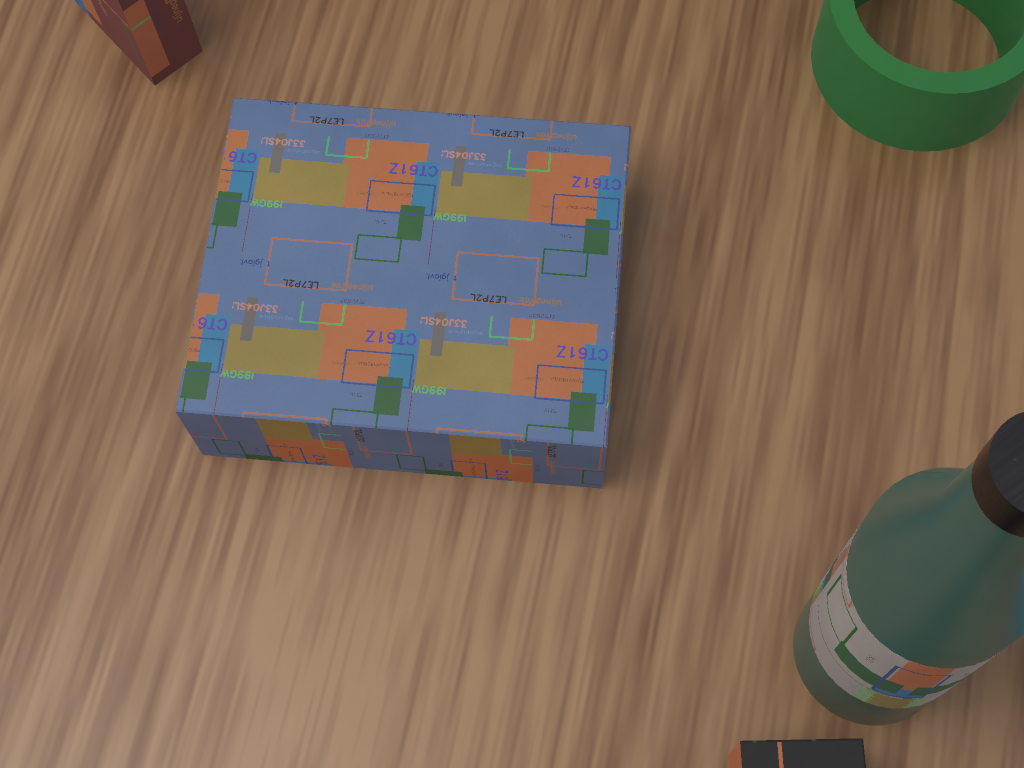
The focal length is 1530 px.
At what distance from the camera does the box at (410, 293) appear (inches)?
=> About 23.9 inches.
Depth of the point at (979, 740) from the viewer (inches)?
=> About 23.3 inches.
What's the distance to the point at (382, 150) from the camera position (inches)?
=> About 24.9 inches.
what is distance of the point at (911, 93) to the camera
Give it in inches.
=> About 25.5 inches.
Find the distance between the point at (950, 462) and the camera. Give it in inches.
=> About 25.0 inches.
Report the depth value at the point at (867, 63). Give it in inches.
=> About 25.6 inches.
